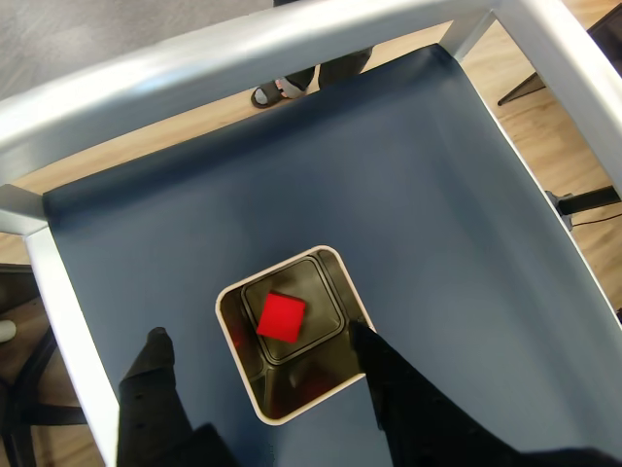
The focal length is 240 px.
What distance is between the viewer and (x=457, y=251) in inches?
8.38

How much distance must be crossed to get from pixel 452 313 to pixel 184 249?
233 millimetres

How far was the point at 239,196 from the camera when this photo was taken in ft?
0.644

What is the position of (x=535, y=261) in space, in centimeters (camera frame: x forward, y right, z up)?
(22.1, 21.6, -2.6)

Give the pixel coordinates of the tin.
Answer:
(292, 405)

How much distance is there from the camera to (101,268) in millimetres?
182

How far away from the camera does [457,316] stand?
0.690 ft

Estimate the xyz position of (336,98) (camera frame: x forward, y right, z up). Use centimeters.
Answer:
(20.8, 2.8, 11.7)

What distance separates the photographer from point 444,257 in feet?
0.693

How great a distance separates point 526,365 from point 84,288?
1.244 ft

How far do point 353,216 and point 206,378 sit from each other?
0.573 feet

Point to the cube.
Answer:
[280, 317]

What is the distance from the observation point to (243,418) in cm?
18.8

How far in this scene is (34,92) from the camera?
0.119 metres

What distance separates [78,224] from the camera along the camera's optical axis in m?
0.182

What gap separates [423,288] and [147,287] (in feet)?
0.740
